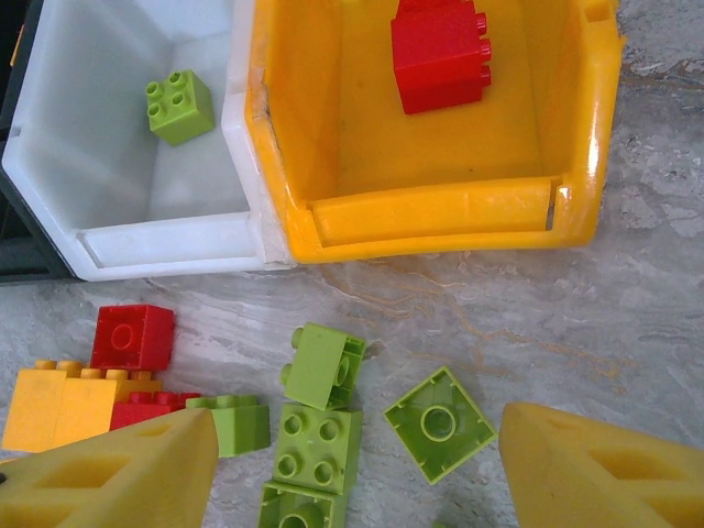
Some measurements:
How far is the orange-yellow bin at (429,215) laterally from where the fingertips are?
29 millimetres right
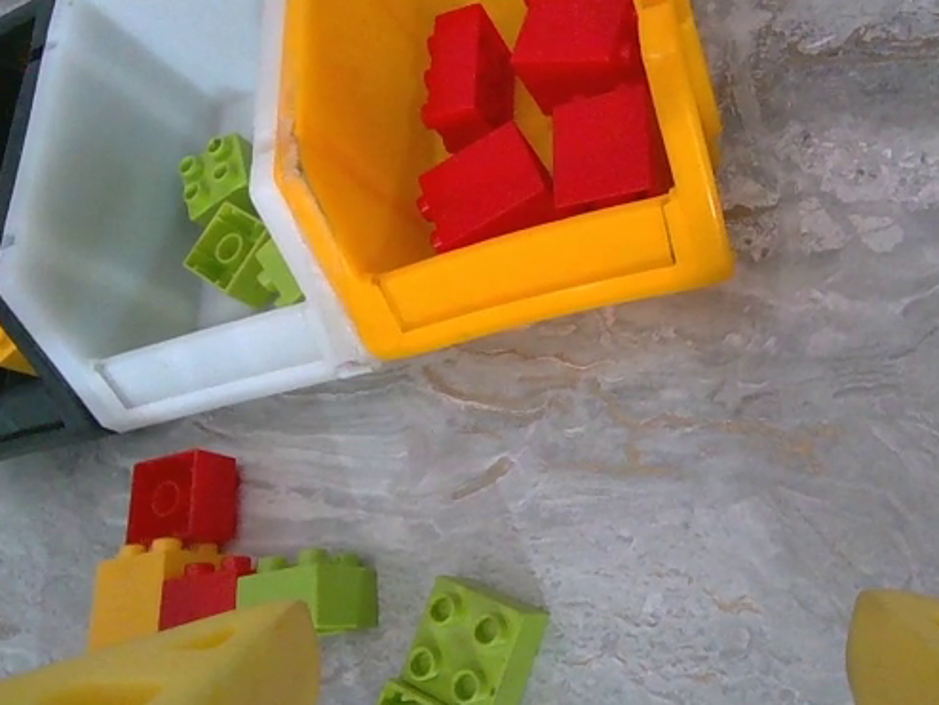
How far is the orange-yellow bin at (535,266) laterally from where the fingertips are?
12 millimetres left
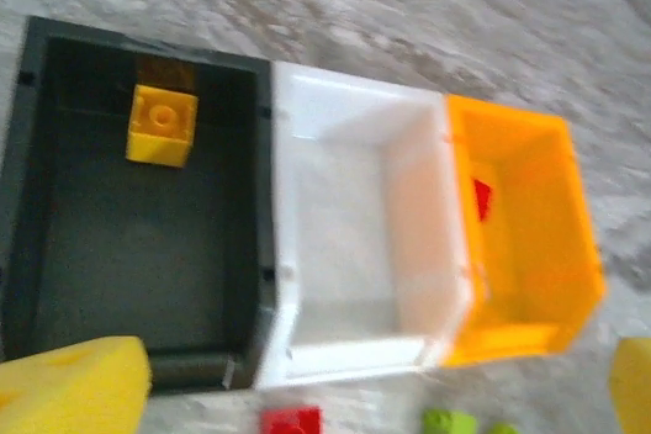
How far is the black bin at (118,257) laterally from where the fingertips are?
150 millimetres left
